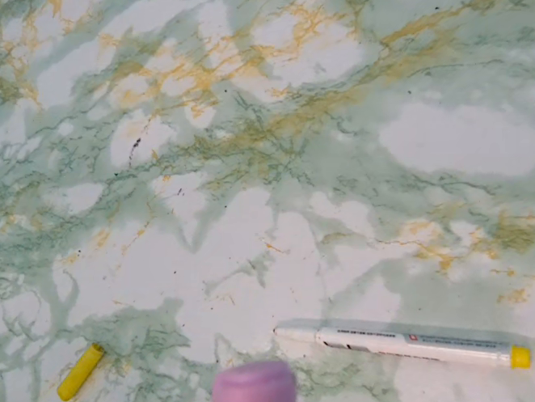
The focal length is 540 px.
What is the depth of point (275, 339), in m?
0.310
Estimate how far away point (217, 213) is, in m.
0.349
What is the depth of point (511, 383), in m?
0.247
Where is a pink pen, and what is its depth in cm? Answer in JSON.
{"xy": [254, 390], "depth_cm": 7.9}
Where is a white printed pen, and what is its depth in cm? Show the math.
Position in the image: (367, 340)
Opposite edges: (275, 329), (530, 356)
Span in pixels = sqrt((530 - 275)^2 + (356 - 329)^2) = 256 px
Actual span: about 12.3 cm
Distance = focal length * actual span / span in pixels = 540 * 12.3 / 256 = 25.9 cm
